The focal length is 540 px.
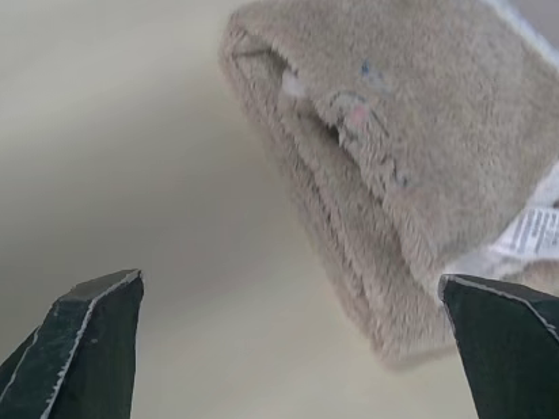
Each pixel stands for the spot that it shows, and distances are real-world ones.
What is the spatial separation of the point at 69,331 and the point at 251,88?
17.3 centimetres

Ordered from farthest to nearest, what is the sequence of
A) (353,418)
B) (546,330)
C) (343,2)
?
(343,2), (353,418), (546,330)

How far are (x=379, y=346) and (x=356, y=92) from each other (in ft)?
0.32

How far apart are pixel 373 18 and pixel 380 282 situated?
0.11 meters

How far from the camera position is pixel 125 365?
0.09 m

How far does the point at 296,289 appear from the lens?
0.647 feet

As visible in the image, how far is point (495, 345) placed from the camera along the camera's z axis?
0.09 meters

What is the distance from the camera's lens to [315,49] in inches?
8.72

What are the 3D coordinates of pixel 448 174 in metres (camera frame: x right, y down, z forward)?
(0.062, -0.013, 0.202)

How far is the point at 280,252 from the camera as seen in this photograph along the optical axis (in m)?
0.20

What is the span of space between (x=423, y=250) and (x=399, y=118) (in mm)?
52

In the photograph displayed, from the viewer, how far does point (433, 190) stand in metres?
0.20

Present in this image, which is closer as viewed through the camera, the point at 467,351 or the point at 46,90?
the point at 467,351

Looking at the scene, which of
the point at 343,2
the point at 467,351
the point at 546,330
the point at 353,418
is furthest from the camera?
the point at 343,2

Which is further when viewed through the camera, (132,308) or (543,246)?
(543,246)

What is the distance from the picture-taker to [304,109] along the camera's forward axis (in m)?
0.22

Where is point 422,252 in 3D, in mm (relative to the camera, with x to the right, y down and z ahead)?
(51, 16, 194)

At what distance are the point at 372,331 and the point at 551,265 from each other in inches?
2.99

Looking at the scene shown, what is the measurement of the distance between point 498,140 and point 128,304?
0.17 metres

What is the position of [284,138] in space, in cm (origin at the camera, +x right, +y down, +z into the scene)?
(0.2, -2.8, 21.8)

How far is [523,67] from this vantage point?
225mm

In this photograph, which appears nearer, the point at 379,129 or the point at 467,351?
the point at 467,351

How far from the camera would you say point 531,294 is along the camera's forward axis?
0.08m
